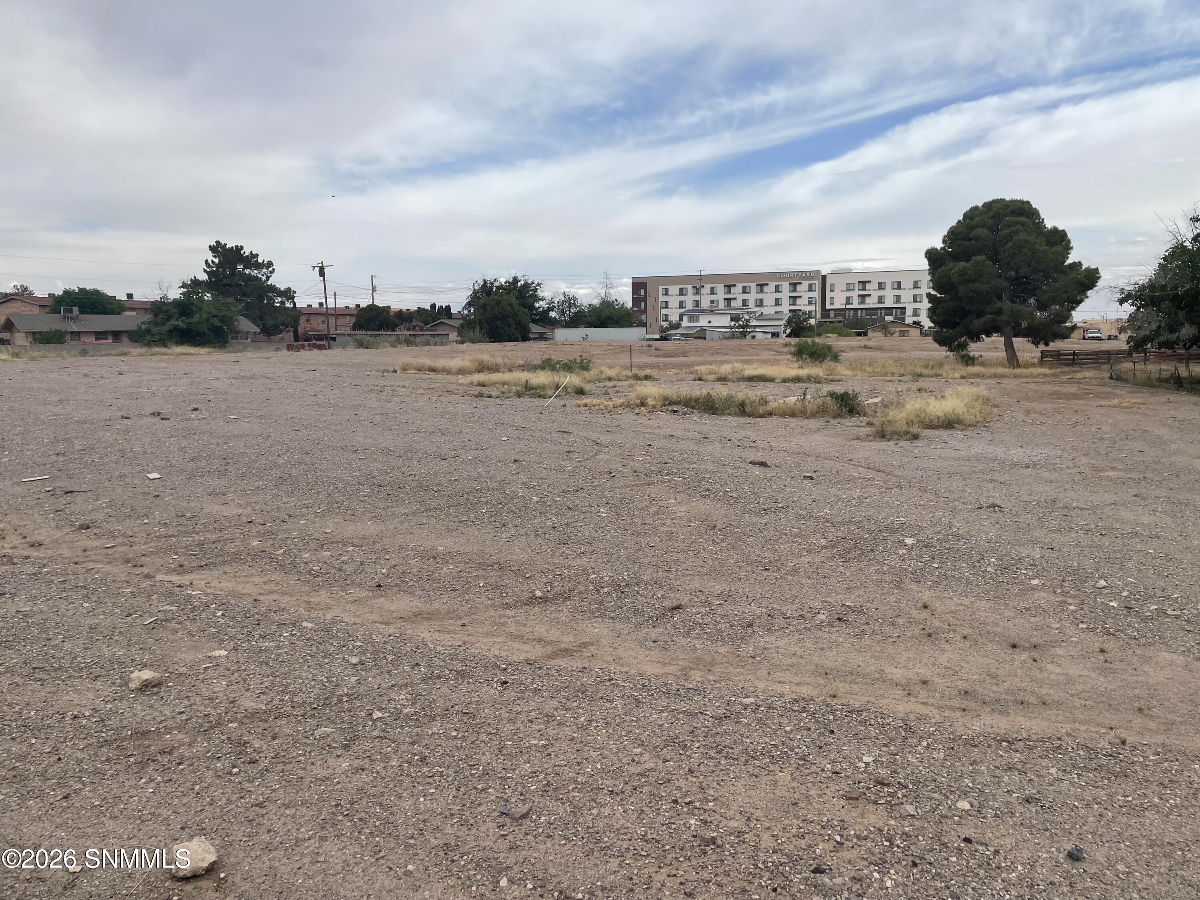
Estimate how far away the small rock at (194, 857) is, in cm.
271.3
